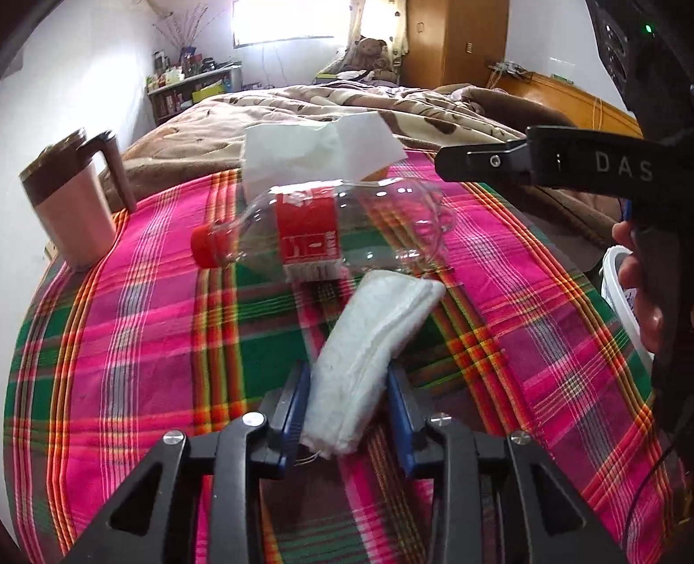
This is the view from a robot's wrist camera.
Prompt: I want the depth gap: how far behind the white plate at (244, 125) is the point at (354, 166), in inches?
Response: This photo doesn't show any white plate.

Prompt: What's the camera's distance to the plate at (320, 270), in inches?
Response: I can't answer that: there isn't a plate in the photo.

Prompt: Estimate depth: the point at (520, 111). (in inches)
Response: 31.4 inches from the camera.

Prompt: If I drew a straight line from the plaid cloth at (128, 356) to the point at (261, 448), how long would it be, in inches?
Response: Straight line: 5.0 inches.

